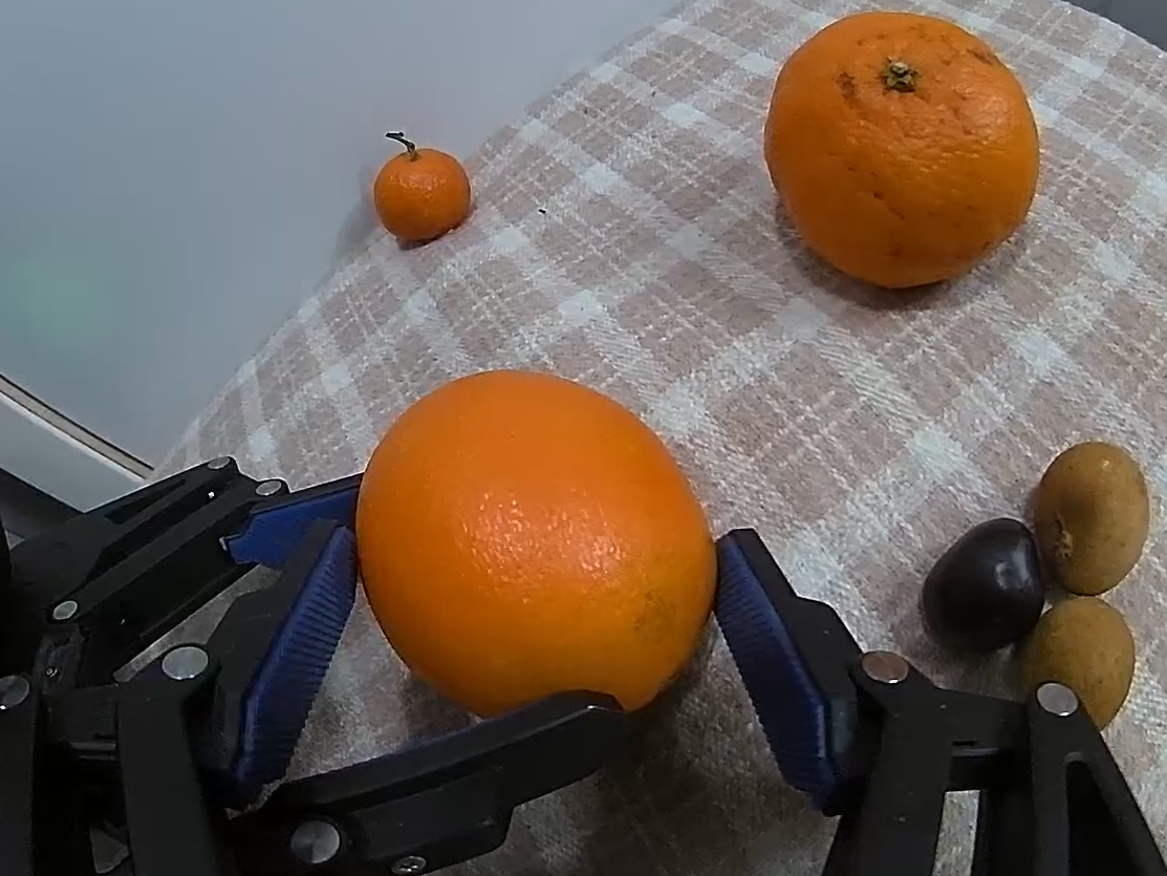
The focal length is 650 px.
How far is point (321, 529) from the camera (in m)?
0.11
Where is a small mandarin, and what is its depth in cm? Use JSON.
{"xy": [420, 191], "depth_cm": 22.7}
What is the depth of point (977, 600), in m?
0.09
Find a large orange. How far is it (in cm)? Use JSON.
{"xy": [534, 535], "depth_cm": 9.3}
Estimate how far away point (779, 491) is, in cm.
13.3
